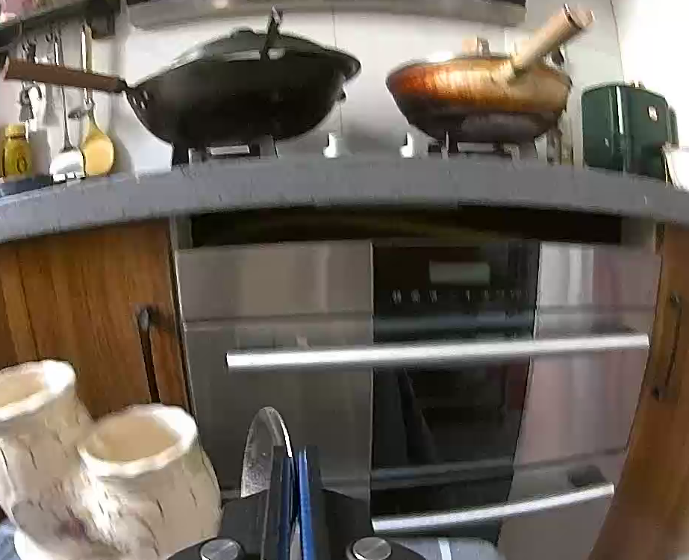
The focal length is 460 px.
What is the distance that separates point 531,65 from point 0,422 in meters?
0.680

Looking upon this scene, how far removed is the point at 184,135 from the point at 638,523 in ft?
3.213

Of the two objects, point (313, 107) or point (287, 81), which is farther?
point (313, 107)

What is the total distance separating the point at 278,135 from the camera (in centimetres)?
66.8

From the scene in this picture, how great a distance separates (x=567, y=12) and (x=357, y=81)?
646mm

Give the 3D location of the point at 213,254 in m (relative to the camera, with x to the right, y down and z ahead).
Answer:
(-0.130, -0.028, 0.450)

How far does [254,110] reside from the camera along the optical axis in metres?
0.617

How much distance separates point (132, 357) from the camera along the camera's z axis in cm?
46.0

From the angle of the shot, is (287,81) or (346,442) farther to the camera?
(287,81)

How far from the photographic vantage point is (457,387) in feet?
1.662

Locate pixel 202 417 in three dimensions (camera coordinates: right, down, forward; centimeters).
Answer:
(-15.9, 15.2, 48.2)

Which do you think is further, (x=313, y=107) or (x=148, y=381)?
(x=313, y=107)

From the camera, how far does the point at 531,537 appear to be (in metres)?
0.554

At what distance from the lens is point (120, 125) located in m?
0.927

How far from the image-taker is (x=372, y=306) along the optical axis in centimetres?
47.9

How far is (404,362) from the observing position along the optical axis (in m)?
0.445

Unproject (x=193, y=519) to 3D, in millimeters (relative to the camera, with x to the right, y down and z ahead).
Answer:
(-92, 147, 246)

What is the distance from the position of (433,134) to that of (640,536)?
792 mm

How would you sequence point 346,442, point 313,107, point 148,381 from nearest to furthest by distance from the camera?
point 148,381 → point 346,442 → point 313,107

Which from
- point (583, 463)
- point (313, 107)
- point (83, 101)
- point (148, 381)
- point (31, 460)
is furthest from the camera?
point (83, 101)

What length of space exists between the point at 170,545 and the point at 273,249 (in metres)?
0.297

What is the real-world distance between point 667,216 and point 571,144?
65.4 centimetres

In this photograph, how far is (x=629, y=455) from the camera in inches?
21.85
